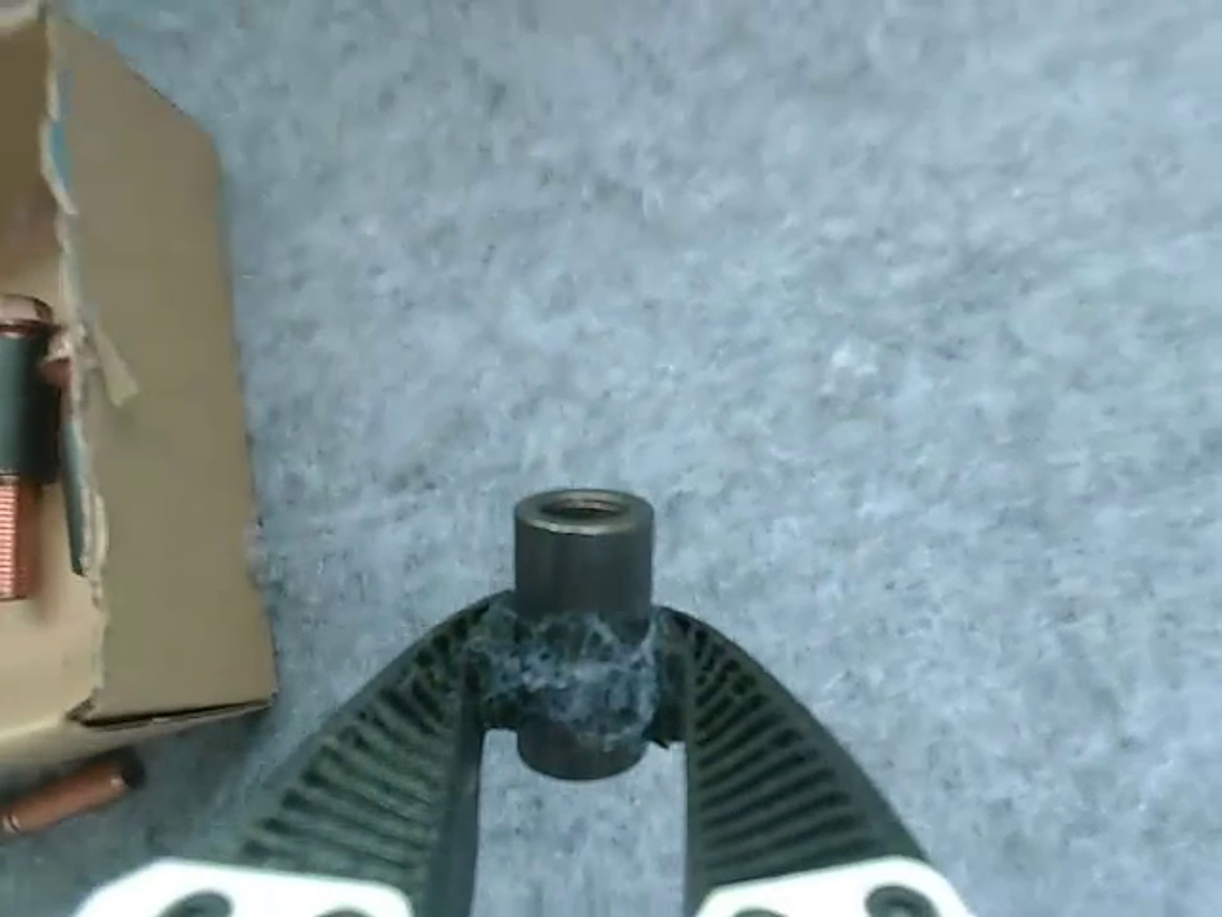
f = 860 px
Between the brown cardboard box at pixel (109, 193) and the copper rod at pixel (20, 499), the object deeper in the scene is the copper rod.
